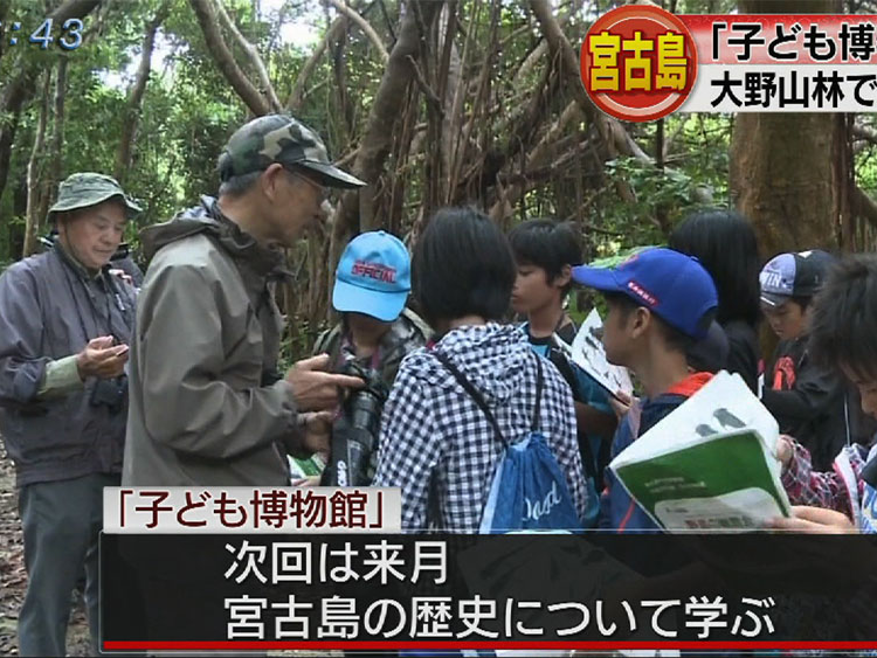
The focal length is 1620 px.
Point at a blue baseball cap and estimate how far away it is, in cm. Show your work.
Location: (660, 286)
Endpoints: (573, 268), (717, 304)
Span in the image = √((717 - 573)² + (304 - 268)²) = 148 px
Actual span ≈ 24.5 cm
Distance = focal length × actual span / span in the image = 1620 × 24.5 / 148 = 268.2 cm
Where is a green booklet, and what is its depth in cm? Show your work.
Location: (709, 462)
Endpoints: (629, 492), (777, 436)
Span in the image = √((777 - 629)² + (492 - 436)²) = 158 px
Actual span ≈ 23.0 cm
Distance = focal length × actual span / span in the image = 1620 × 23.0 / 158 = 235.8 cm
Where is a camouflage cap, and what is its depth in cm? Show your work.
Location: (280, 150)
Endpoints: (227, 140), (364, 182)
Span in the image = √((364 - 227)² + (182 - 140)²) = 143 px
Actual span ≈ 25.4 cm
Distance = focal length × actual span / span in the image = 1620 × 25.4 / 143 = 287.7 cm
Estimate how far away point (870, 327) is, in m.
2.25
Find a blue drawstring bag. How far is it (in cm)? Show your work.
Location: (522, 475)
Endpoints: (435, 351), (543, 528)
Span in the image = √((543 - 435)² + (528 - 351)²) = 207 px
Actual span ≈ 34.9 cm
Distance = focal length × actual span / span in the image = 1620 × 34.9 / 207 = 273.1 cm
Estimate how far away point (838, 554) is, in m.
2.34
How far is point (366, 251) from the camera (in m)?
3.07
